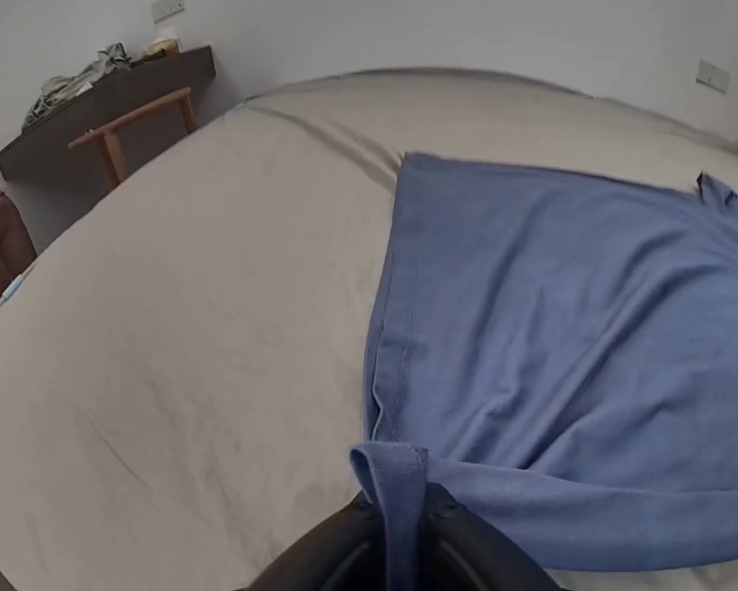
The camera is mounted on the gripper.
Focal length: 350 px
Operator: Distance of the cloth at <612, 340> from the lens?
Robot: 20.7 cm.
Operator: What's the camera-distance offset of the point at <154, 70> beyond the point at <544, 376>?
Robot: 71.6 cm.
Operator: Is it the case that the point at <174, 383> lies farther from the camera than the point at <547, 184>? Answer yes or no.
Robot: No.
Operator: What's the camera depth reading for the point at <396, 139>?
Robot: 54.0 cm.
Operator: Which one's nearer, the point at <622, 72> or the point at <505, 436>?
Robot: The point at <505, 436>.
Operator: Please give distance of the cloth at <612, 340> from the point at <544, 376>.
Robot: 6.8 cm.
